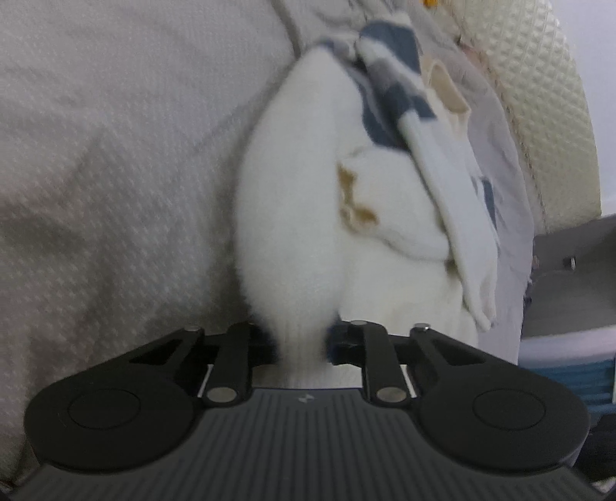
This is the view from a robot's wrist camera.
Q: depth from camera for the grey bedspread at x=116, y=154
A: 12.4 cm
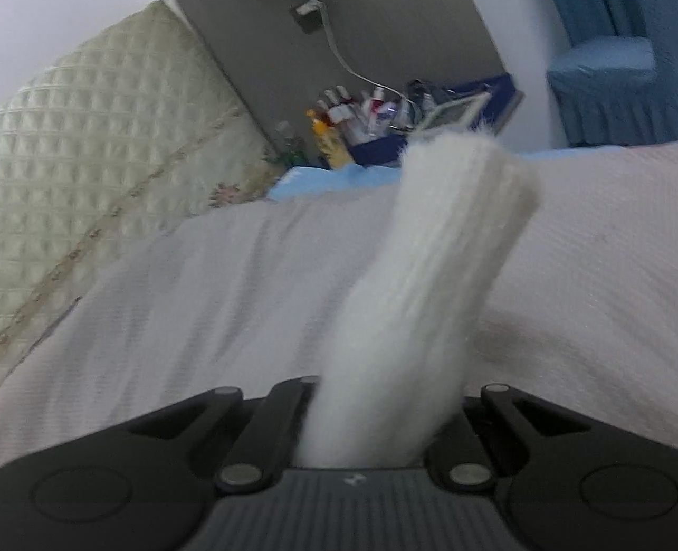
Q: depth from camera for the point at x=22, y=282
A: 57.9 cm
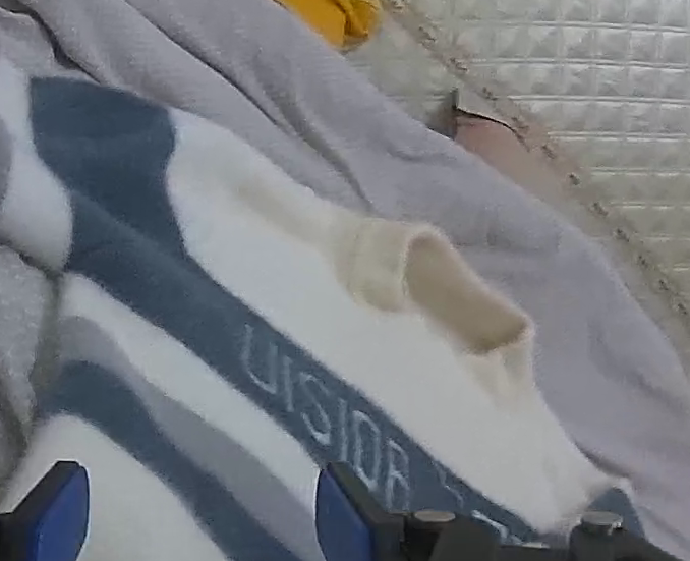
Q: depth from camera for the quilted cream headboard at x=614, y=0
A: 93.1 cm
